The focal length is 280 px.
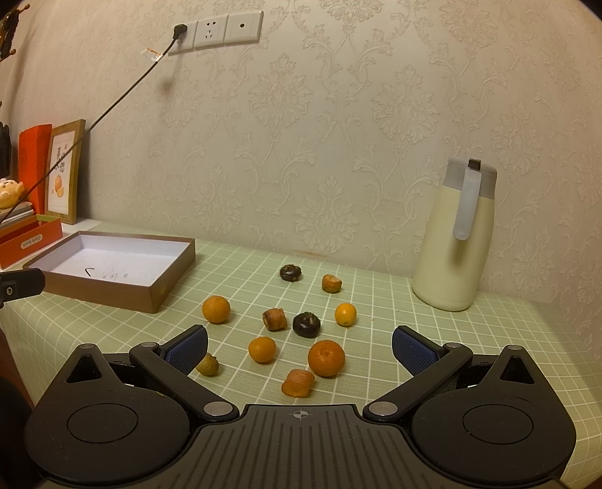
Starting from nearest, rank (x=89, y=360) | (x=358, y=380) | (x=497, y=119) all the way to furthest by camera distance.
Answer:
1. (x=89, y=360)
2. (x=358, y=380)
3. (x=497, y=119)

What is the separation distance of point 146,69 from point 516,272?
1.097 meters

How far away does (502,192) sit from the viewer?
491 mm

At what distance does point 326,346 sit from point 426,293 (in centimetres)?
27.3

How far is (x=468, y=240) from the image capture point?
1.347ft

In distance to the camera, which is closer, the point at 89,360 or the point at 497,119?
the point at 89,360

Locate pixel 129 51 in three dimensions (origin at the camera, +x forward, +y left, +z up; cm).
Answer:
(54.0, 50.9, 61.1)

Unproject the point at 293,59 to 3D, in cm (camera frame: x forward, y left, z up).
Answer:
(49.6, 1.9, 42.8)

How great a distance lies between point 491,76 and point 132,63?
3.038ft

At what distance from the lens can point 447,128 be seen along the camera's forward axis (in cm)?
48.0

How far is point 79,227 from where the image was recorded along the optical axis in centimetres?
67.3

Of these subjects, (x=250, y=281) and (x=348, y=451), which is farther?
(x=250, y=281)

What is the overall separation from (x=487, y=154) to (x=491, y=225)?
0.607ft

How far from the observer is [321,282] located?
1.668 feet

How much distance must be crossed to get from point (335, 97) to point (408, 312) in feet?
1.457

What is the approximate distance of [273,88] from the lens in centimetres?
53.0

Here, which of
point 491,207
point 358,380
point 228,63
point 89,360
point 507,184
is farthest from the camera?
point 228,63

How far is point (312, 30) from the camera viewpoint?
46.1 centimetres

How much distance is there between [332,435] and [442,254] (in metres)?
0.463

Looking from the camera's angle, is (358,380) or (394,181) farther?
(394,181)

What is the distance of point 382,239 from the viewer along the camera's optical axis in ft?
1.962

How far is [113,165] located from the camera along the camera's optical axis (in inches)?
26.94

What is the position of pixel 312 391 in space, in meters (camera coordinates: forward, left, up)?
(0.288, -0.011, -0.147)
